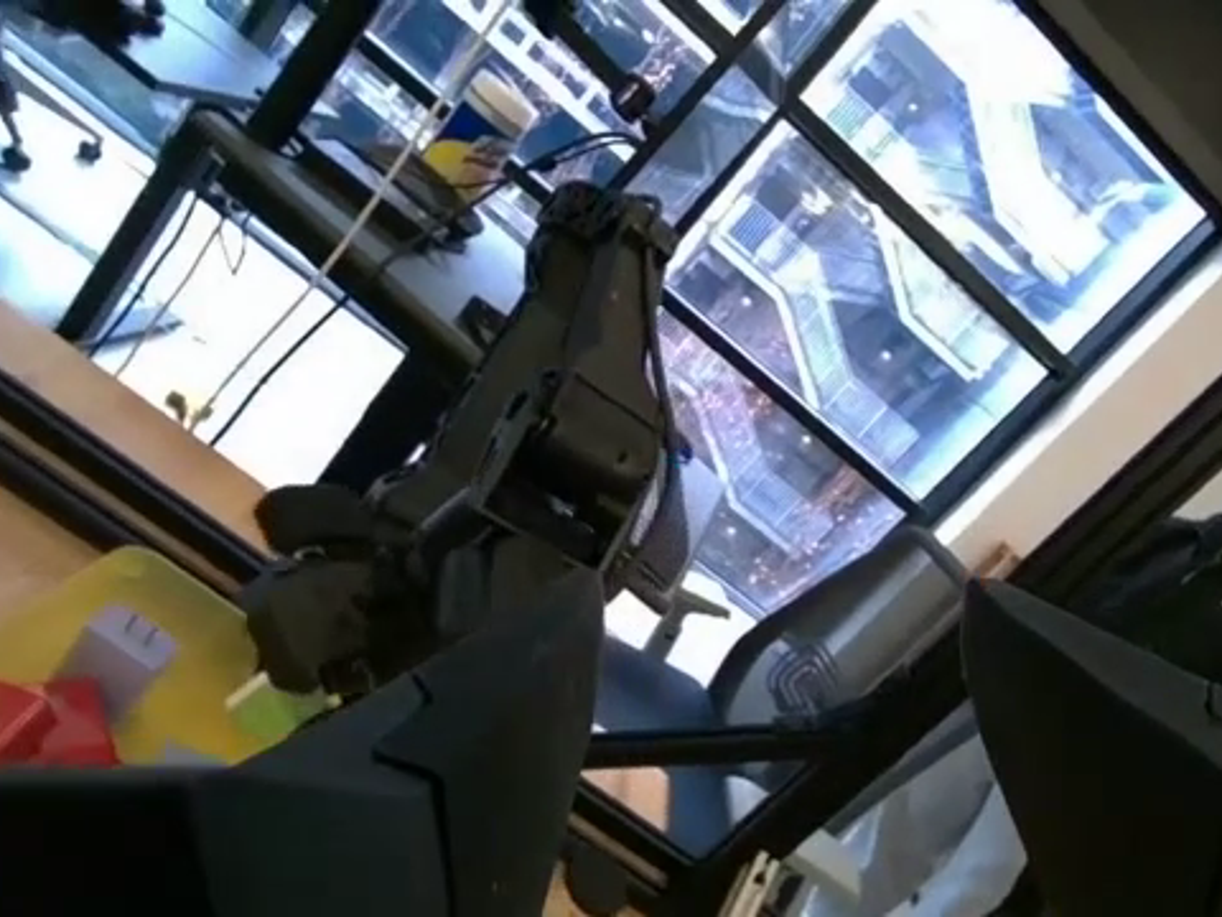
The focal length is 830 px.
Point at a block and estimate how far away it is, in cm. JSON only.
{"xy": [120, 653], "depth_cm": 45.6}
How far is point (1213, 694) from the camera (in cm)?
7.2
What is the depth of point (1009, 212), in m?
3.242
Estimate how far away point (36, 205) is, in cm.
236.0
